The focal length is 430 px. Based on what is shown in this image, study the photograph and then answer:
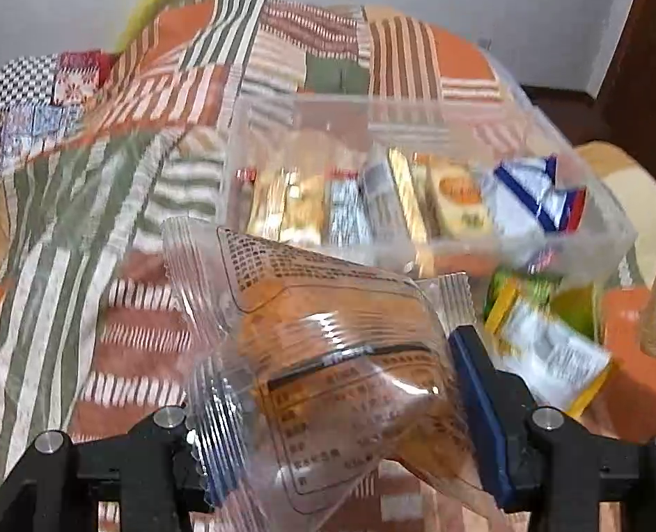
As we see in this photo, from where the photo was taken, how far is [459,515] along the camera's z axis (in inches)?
6.96

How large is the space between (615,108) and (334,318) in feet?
8.159

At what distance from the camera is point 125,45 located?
4.195ft

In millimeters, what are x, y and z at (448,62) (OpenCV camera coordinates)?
(206, -351, 660)

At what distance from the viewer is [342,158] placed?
341 millimetres

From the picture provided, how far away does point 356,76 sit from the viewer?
2.015 feet

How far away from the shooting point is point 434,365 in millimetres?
92

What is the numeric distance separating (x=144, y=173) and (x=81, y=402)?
7.00 inches

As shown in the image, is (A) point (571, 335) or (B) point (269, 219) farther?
(B) point (269, 219)

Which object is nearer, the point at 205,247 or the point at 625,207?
the point at 205,247

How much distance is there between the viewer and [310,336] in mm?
79

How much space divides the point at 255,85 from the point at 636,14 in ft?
7.255

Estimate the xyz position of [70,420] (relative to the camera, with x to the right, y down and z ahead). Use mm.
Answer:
(-154, 95, 211)

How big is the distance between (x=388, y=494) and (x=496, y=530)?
2.27 inches

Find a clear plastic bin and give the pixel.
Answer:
(603,222)

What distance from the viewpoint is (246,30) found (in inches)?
21.98

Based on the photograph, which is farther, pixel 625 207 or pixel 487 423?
pixel 625 207

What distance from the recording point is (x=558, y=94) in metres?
2.001
